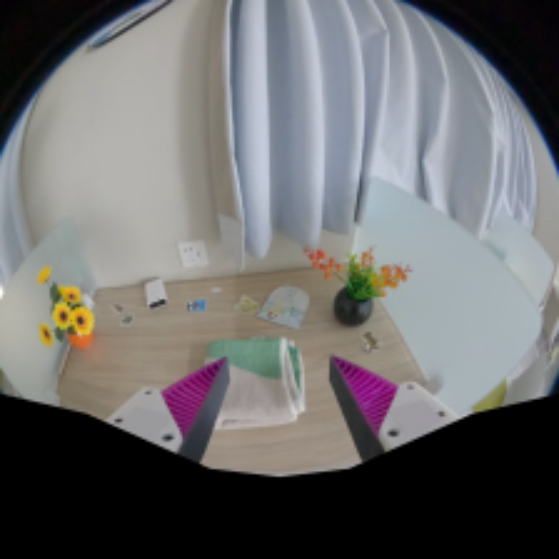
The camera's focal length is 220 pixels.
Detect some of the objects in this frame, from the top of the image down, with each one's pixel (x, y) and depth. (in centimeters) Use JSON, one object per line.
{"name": "white wall socket", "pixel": [190, 253], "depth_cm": 62.5}
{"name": "orange flower plant", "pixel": [363, 278], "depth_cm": 46.7}
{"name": "white rectangular device", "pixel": [155, 293], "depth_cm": 58.7}
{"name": "small sticker", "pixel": [200, 305], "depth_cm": 59.1}
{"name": "small sticker", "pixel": [245, 305], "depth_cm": 59.4}
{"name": "black vase", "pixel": [348, 310], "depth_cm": 50.5}
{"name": "small sticker", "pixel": [126, 320], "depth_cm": 52.5}
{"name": "small sticker", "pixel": [370, 343], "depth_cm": 49.1}
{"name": "green and white towel", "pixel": [265, 375], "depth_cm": 40.6}

